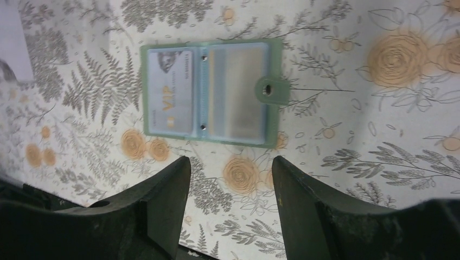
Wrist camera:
What about the card holder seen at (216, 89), within 20 centimetres of the jaw tips?
Answer: yes
The pale VIP card seen at (170, 111), relative to the gripper: left side or right side?
Answer: left
What's the depth of the pale VIP card seen at (170, 111) in this frame?
Answer: 25.7 centimetres
